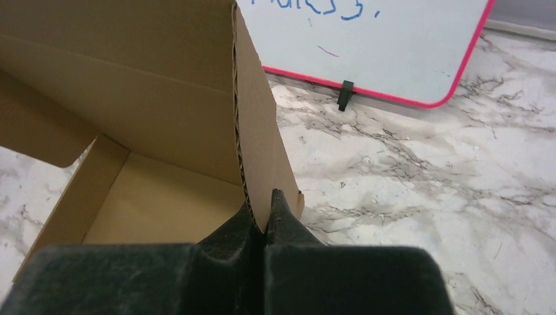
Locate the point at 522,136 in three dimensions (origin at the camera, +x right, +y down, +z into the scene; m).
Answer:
(0.295, -0.027, 0.341)

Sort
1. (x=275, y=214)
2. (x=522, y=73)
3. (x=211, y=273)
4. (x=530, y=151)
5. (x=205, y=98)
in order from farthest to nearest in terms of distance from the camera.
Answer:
(x=522, y=73), (x=530, y=151), (x=205, y=98), (x=275, y=214), (x=211, y=273)

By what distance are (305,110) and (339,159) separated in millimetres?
85

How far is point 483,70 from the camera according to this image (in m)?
0.380

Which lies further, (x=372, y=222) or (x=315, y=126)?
(x=315, y=126)

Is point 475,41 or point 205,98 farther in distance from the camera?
point 475,41

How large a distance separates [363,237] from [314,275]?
31.6cm

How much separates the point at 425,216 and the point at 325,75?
0.209 meters

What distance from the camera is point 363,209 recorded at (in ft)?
1.100

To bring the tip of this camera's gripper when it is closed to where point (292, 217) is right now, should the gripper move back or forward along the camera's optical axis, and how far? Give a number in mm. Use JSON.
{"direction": "back", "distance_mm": 48}

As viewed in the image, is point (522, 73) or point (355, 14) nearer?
point (355, 14)

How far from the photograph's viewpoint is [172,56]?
0.126m

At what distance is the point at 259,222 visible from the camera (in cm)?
9.5

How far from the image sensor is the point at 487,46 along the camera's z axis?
0.393m

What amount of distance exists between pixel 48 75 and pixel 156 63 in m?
0.117

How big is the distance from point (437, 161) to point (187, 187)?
12.18 inches

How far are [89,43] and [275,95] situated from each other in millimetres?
287

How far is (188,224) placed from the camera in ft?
1.131

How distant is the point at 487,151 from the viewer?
340 millimetres

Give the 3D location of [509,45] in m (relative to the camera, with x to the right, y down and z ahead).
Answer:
(0.318, -0.157, 0.389)

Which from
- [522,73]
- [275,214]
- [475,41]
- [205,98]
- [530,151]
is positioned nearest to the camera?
[275,214]

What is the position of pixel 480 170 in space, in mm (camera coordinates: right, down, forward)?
(238, 14, 333)

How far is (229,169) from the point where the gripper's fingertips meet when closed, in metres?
0.149

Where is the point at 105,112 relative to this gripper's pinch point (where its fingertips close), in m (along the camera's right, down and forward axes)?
(-0.142, -0.058, 0.089)

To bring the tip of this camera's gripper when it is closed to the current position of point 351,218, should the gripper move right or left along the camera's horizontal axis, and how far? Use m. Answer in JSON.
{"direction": "right", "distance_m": 0.089}

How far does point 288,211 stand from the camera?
0.108 m

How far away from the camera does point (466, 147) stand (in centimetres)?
34.6
